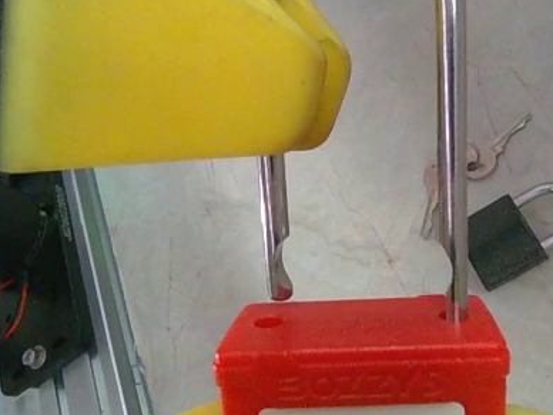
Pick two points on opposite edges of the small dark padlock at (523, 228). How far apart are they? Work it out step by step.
Physical size ≈ 3.1 cm
Opposite edges: (505, 196), (542, 260)
Apparent size = sqrt((542 - 505)^2 + (260 - 196)^2) = 74 px
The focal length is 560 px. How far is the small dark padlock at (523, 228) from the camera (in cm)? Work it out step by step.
Depth = focal length * physical size / apparent size = 560 * 3.1 / 74 = 23.5 cm
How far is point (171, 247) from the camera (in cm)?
32.4
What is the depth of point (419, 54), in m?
0.29
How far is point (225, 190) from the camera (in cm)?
32.0
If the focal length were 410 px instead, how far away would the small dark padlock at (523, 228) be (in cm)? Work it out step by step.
Depth = focal length * physical size / apparent size = 410 * 3.1 / 74 = 17.2 cm
